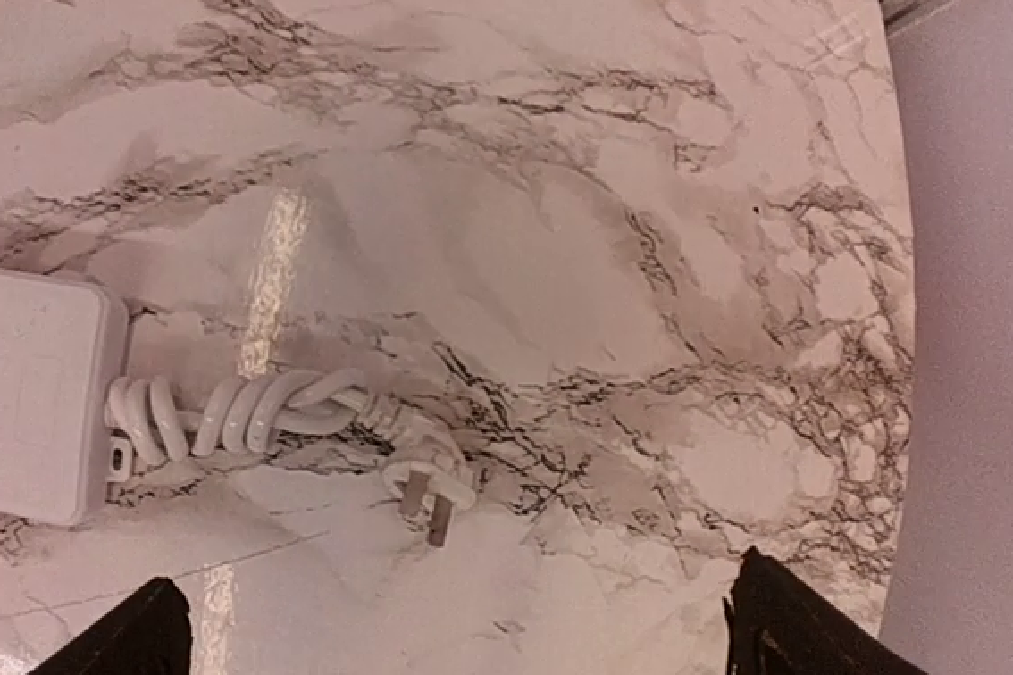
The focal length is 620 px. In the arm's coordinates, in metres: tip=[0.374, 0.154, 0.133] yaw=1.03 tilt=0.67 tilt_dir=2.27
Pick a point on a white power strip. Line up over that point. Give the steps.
White power strip: at (9, 395)
Where the gripper would land: (364, 508)
Error right in the picture ≈ -0.120 m
Error up in the picture ≈ 0.036 m
Picture right, in the arm's axes = (cos(yaw), sin(yaw)) = (cos(1.03), sin(1.03)) = (0.515, 0.857)
Picture up, in the arm's axes = (-sin(yaw), cos(yaw)) = (-0.857, 0.515)
Move = error right × picture right + error up × picture up = -0.120 × (0.515, 0.857) + 0.036 × (-0.857, 0.515) = (-0.093, -0.084) m
New position = tip + move = (0.374, 0.154) + (-0.093, -0.084) = (0.281, 0.070) m
Distance to move = √((-0.093)² + (-0.084)²) = 0.125 m
Already lined up (within 0.02 m)? 0.125 ≥ 0.02, so no
